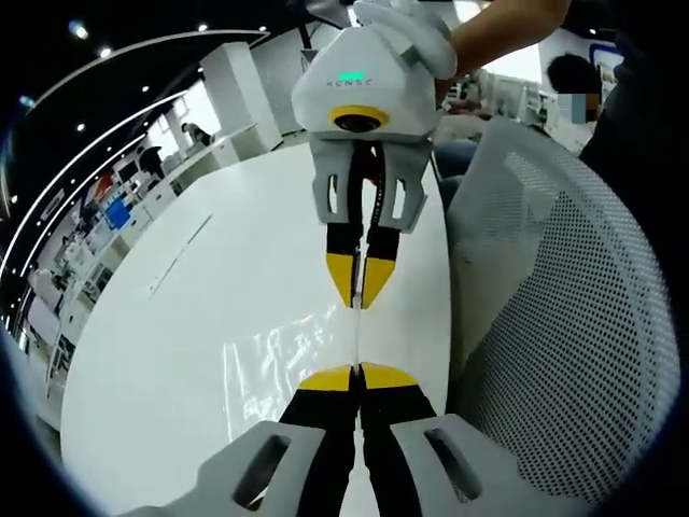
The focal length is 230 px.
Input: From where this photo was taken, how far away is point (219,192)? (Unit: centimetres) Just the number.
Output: 68.6
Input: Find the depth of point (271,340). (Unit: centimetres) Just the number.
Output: 24.1
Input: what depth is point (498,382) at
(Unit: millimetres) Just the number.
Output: 143
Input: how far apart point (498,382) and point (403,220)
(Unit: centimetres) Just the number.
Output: 15.9
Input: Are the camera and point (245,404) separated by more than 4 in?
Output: yes
